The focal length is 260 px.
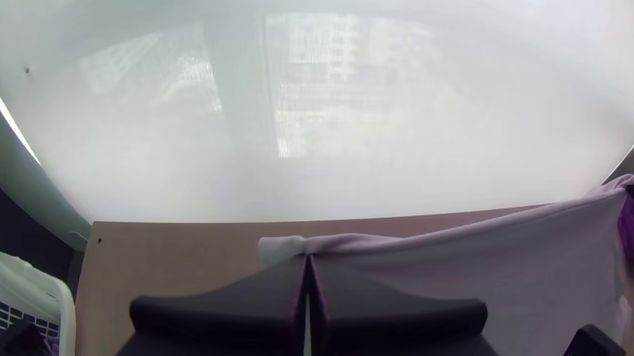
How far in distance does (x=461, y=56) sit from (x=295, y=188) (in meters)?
0.406

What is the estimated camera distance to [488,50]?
1.085ft

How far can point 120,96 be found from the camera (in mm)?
340

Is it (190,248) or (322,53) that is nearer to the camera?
(190,248)

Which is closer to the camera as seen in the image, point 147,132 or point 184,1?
point 184,1

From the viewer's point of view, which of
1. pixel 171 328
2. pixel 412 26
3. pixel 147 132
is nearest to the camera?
pixel 171 328

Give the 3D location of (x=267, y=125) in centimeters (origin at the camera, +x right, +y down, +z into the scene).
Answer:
(-8.1, -8.8, 42.5)

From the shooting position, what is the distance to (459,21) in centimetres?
29.6

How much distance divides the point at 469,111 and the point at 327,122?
27.5cm

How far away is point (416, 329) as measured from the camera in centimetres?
3.6

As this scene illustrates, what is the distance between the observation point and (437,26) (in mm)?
307

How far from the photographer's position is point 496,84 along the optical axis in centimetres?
37.8

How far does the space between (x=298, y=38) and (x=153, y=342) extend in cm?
36.4

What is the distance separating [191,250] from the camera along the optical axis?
0.768 feet

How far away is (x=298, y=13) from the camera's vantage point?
0.961ft

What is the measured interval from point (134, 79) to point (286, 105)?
0.261 m

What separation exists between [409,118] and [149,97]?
0.446 meters

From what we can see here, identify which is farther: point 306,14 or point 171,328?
point 306,14

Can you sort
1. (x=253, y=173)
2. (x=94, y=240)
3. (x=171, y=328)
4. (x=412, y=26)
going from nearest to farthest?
(x=171, y=328) < (x=94, y=240) < (x=412, y=26) < (x=253, y=173)

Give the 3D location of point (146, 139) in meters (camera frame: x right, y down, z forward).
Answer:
(-0.313, -0.075, 0.405)

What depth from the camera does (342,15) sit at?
0.979ft

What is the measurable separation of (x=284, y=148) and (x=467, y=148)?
0.378 meters

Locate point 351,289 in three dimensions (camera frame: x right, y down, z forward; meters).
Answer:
(0.009, 0.027, 0.059)
